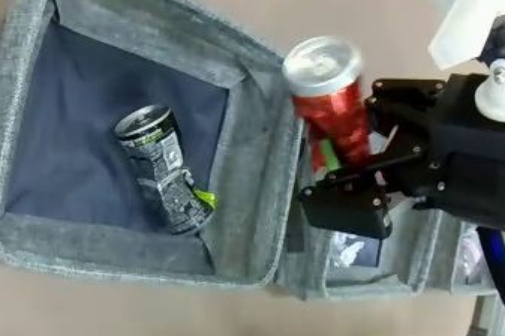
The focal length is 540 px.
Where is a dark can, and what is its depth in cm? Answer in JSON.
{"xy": [147, 135], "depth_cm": 43.7}
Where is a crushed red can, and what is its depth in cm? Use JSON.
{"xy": [324, 68], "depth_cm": 31.7}
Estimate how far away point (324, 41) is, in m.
0.328
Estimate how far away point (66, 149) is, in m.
0.444
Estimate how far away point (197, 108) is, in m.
0.520
